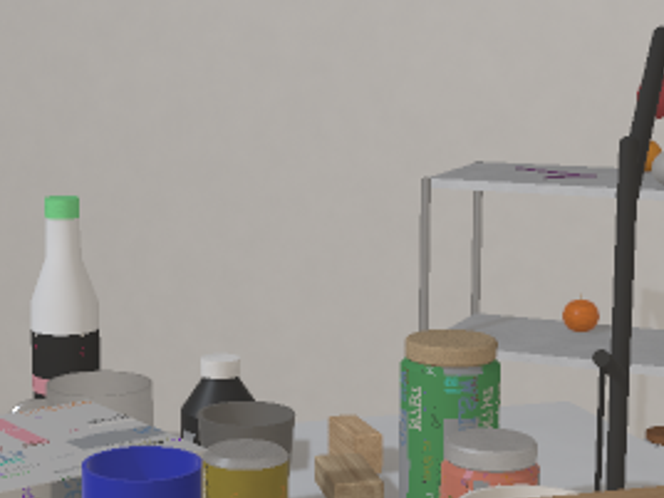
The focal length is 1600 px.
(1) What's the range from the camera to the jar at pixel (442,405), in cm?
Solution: around 119 cm
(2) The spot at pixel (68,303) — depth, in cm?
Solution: around 137 cm
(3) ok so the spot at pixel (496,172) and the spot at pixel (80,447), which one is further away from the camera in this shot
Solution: the spot at pixel (496,172)
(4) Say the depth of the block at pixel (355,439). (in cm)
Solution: around 136 cm
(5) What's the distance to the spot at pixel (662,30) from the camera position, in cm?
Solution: around 108 cm
